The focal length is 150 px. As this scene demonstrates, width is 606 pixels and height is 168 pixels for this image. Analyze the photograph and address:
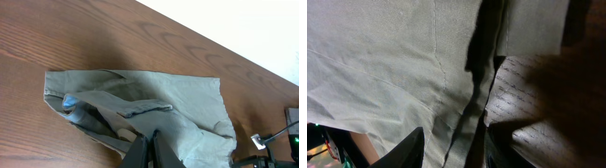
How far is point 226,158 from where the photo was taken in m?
0.461

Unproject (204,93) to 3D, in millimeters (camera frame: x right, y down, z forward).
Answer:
(185, 33, 529)

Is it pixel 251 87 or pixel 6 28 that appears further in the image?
pixel 251 87

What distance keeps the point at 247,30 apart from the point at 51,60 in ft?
2.205

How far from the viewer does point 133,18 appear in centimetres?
51.3

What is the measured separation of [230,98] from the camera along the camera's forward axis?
1.921 ft

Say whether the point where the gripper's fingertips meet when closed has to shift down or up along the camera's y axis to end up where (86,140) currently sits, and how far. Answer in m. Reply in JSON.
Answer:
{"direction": "down", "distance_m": 0.093}

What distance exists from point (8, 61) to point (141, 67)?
312 millimetres

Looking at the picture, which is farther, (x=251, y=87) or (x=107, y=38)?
(x=251, y=87)

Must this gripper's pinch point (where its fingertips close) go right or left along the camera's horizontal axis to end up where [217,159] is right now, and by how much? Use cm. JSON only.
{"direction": "right", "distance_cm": 20.0}

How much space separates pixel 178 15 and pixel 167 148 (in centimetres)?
59.7

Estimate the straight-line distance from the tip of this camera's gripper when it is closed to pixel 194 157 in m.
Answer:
0.383

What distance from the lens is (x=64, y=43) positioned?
39.2 cm

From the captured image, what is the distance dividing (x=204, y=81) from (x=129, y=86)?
0.929ft

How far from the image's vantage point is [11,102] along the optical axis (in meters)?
0.307

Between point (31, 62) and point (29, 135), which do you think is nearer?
point (29, 135)

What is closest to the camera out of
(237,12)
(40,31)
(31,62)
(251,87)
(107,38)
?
(31,62)

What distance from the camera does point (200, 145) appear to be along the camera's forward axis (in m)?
0.425

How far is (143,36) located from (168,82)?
0.584ft

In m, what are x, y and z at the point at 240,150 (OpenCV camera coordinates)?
(0.312, 0.231, 0.523)

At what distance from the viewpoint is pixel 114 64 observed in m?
0.430

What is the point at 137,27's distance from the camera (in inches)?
20.04

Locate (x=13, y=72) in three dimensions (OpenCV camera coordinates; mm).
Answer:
(-297, -26, 326)

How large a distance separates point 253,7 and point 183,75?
1.074ft

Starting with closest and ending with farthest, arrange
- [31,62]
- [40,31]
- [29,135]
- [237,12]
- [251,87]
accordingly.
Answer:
[29,135] → [31,62] → [40,31] → [237,12] → [251,87]

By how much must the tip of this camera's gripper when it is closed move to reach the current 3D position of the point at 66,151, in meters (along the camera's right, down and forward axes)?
(-0.179, 0.109, 0.224)

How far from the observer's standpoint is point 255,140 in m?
0.439
